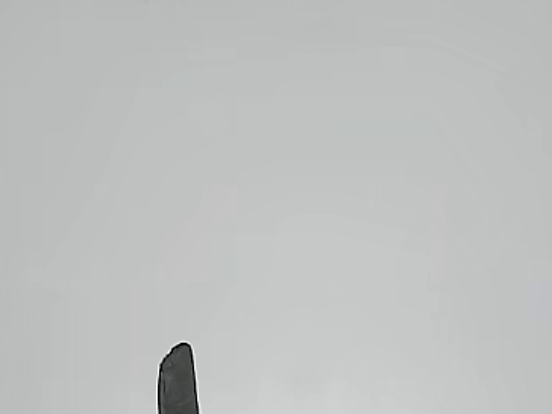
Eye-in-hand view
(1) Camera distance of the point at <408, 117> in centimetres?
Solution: I'd estimate 33.6 centimetres.
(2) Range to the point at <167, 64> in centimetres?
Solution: 35.1 centimetres from the camera.
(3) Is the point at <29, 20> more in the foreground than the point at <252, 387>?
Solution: No.
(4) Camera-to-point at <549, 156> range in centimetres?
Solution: About 32.7 centimetres from the camera.
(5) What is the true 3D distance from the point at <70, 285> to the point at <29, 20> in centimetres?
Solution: Roughly 11.0 centimetres.
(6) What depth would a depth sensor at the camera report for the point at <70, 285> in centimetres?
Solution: It's roughly 31.3 centimetres from the lens.
